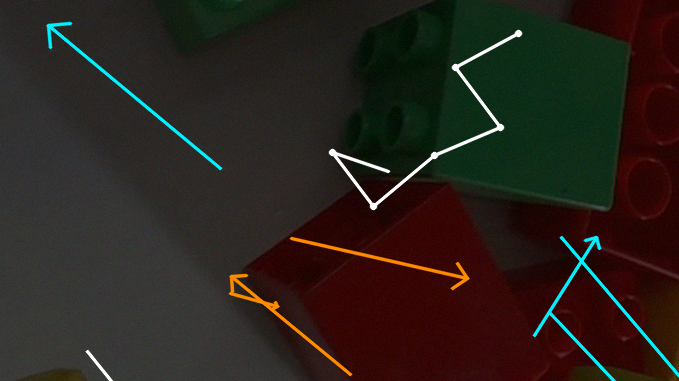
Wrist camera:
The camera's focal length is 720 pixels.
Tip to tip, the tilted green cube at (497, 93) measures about 5 cm.
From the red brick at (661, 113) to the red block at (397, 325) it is 8 cm.
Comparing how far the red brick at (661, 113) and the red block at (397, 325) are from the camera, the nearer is the red block.
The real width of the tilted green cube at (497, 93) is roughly 3 cm.
